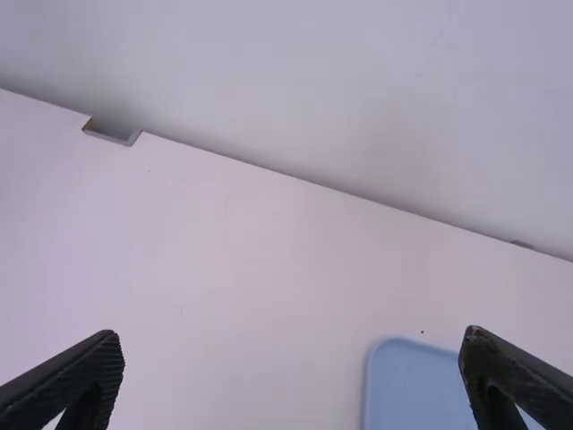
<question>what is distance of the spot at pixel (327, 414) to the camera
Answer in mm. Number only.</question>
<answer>309</answer>
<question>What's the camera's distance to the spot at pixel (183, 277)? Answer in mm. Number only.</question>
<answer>353</answer>
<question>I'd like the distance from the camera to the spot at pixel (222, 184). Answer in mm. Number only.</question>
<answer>431</answer>
